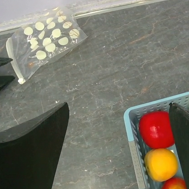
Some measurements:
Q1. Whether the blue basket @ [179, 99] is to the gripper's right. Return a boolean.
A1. true

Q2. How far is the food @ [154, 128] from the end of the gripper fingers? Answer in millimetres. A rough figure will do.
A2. ~209 mm

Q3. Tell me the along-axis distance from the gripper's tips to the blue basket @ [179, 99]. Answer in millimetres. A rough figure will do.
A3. ~120 mm

